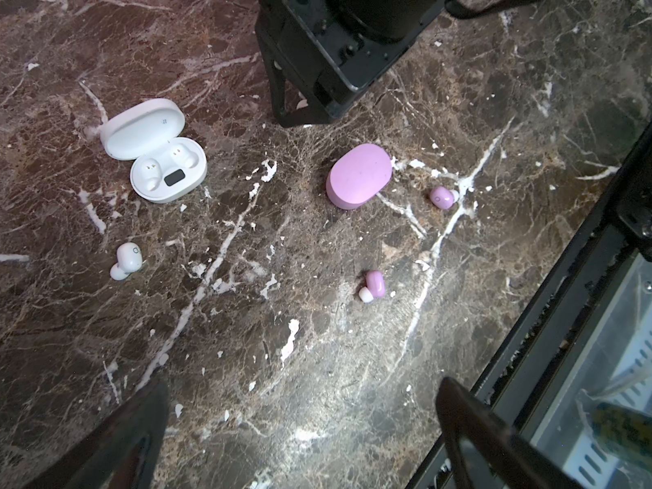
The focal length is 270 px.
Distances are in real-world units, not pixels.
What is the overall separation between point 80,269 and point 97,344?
0.06 metres

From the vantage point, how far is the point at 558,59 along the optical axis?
340mm

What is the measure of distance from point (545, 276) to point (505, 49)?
0.24m

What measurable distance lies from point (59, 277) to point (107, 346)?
2.46 inches

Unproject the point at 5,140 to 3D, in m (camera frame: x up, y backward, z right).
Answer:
(0.079, -0.195, -0.261)

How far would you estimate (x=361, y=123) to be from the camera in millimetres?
270

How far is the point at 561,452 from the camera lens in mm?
257

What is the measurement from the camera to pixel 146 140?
0.20 meters

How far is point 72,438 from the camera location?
7.06 inches

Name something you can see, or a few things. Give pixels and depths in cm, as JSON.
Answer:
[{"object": "white case", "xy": [155, 153], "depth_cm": 20.3}, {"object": "lilac bud", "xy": [443, 197], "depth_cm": 26.1}]

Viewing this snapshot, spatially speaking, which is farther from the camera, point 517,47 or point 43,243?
point 517,47

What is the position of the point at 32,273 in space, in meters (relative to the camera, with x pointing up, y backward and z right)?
(-0.021, -0.187, -0.223)

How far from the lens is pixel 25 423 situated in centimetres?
17.4

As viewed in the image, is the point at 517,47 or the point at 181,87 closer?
the point at 181,87

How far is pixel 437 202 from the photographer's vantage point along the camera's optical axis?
26.5 centimetres

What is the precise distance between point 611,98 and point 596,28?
0.09 metres

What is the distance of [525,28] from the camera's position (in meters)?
0.34

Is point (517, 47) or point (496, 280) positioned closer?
point (496, 280)
